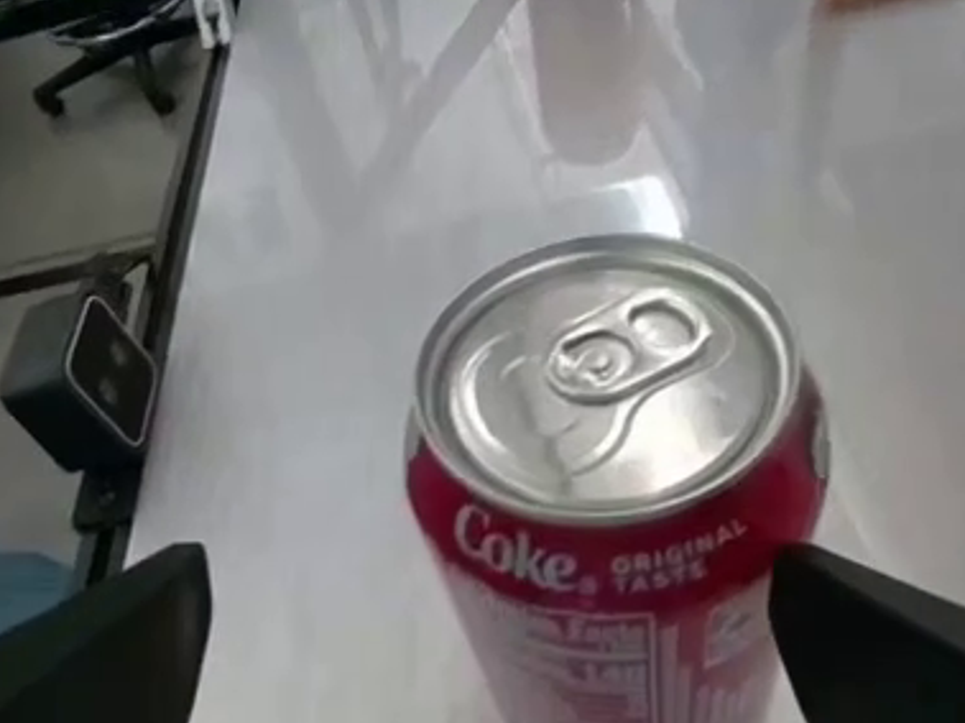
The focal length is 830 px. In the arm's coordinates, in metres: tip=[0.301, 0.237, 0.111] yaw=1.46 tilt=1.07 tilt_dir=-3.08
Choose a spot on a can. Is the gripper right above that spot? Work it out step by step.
Can: at (616, 550)
Where the gripper would land: (534, 657)
Offset right in the picture: about 0.015 m
Offset up in the picture: about 0.004 m
Picture right, in the arm's axes = (cos(yaw), sin(yaw)) = (cos(1.46), sin(1.46)) = (0.111, 0.994)
Picture up, in the arm's axes = (-sin(yaw), cos(yaw)) = (-0.994, 0.111)
Move = offset right * picture right + offset up * picture up = 0.015 * (0.111, 0.994) + 0.004 * (-0.994, 0.111) = (-0.002, 0.015) m
Target = tip + move = (0.301, 0.237) + (-0.002, 0.015) = (0.299, 0.252) m
Distance to move = sqrt((-0.002)^2 + 0.015^2) = 0.015 m
Lined up (within 0.02 m)? 0.015 < 0.02, so yes
